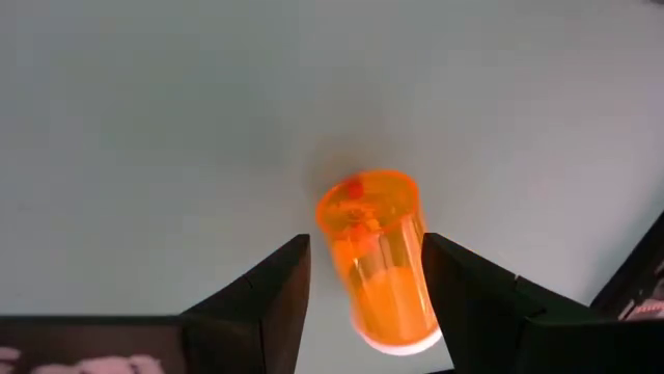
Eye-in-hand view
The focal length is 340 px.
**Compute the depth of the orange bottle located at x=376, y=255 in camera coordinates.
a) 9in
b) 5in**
b

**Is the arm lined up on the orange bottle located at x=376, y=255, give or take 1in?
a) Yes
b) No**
a

